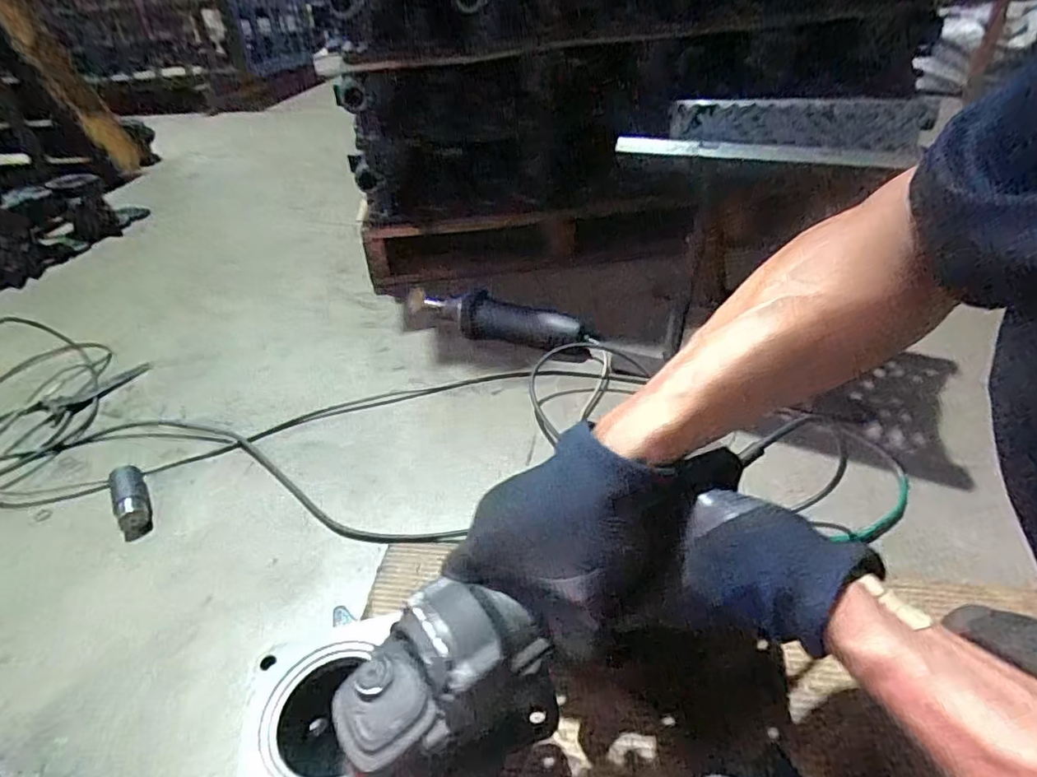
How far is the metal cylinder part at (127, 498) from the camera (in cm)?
66.8
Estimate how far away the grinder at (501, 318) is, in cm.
88.7
